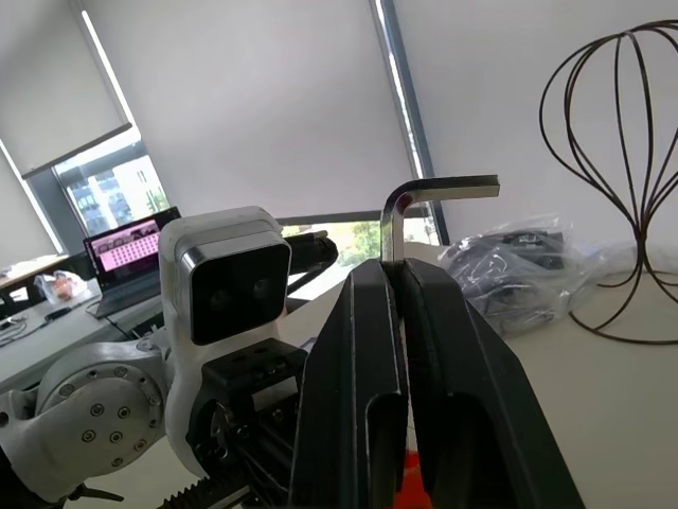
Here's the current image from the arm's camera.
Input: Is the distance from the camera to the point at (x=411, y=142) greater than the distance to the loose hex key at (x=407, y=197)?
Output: Yep.
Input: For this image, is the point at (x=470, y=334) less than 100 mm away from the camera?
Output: Yep.
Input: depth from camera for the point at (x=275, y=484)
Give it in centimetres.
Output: Approx. 12.8 cm.
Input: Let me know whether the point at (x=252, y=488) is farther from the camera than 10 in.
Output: Nope.
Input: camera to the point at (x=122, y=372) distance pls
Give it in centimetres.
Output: Approx. 21.1 cm.
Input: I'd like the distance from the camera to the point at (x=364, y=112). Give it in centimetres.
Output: Approx. 98.1 cm.
